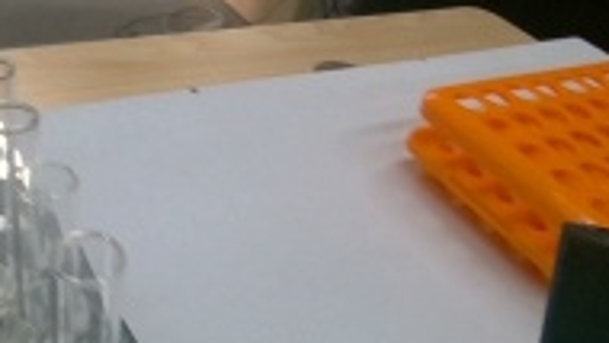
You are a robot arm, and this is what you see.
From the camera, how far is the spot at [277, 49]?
approx. 0.542 m
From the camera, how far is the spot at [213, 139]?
approx. 0.384 m
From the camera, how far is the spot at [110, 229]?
approx. 0.304 m
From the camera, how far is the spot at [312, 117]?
approx. 0.435 m
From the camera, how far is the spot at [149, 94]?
approx. 0.442 m
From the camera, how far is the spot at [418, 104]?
approx. 0.485 m
